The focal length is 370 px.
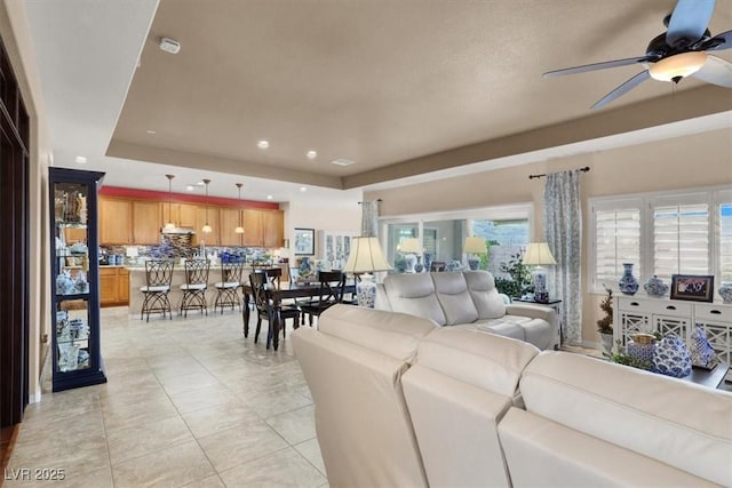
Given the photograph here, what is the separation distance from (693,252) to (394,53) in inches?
155

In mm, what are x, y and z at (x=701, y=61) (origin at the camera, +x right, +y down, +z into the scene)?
(1898, -1035, 2111)

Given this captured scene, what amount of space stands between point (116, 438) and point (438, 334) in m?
2.44

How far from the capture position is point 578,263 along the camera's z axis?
492 cm

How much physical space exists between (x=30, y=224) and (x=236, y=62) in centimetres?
210

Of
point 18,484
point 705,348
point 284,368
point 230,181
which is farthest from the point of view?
point 230,181

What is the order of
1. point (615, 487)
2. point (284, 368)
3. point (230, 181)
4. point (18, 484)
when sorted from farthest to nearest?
point (230, 181), point (284, 368), point (18, 484), point (615, 487)

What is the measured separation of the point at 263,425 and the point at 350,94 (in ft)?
9.75

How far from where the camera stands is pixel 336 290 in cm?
512

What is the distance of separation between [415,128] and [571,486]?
4.36 m

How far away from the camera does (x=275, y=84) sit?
3.40 m

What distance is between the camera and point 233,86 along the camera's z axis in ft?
11.3

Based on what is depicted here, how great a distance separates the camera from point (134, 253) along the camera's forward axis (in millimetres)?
8602

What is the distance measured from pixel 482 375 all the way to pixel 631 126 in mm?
4171

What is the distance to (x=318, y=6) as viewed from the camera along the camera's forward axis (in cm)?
231

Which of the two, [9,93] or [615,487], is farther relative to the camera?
[9,93]

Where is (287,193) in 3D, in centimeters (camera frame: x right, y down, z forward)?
(-178, -114, 846)

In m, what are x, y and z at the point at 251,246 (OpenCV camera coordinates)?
(-3.03, 0.06, 9.86)

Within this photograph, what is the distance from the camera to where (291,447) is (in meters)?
2.38

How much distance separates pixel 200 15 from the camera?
2.40 metres

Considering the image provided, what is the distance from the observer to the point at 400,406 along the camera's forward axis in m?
1.26

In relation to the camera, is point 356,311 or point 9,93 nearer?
point 356,311

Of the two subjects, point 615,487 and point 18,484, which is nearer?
point 615,487
